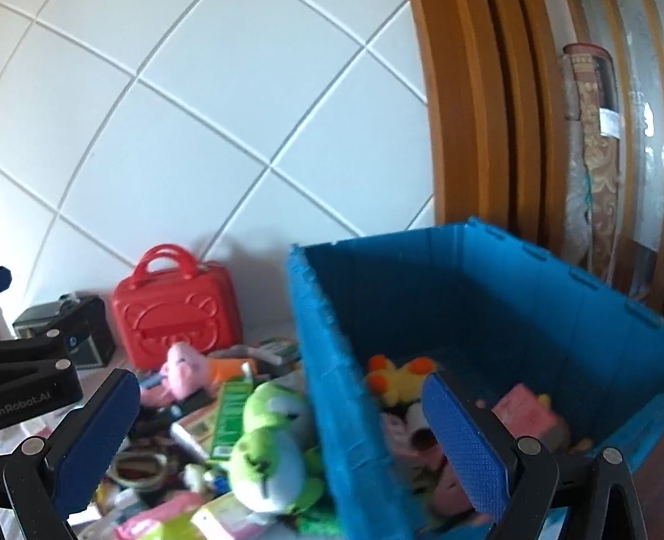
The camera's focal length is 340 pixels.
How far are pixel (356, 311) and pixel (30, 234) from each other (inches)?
35.8
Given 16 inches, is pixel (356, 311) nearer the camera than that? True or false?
False
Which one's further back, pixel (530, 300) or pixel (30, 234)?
pixel (30, 234)
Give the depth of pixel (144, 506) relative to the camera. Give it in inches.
14.8
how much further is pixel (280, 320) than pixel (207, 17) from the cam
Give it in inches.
12.9
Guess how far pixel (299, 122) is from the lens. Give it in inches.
31.7
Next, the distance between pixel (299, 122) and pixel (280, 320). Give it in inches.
21.6
